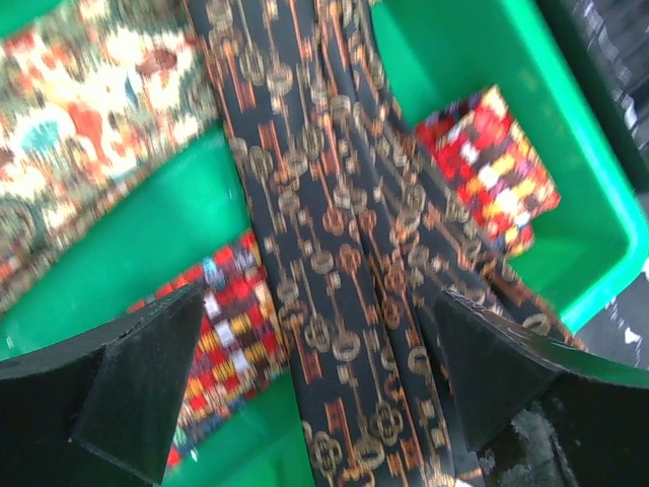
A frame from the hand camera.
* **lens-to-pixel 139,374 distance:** 10 centimetres
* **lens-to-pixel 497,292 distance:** 16 centimetres
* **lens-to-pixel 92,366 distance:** 8 centimetres
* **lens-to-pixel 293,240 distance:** 17 centimetres
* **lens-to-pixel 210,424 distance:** 17 centimetres
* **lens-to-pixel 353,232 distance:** 17 centimetres
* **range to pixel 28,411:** 6 centimetres
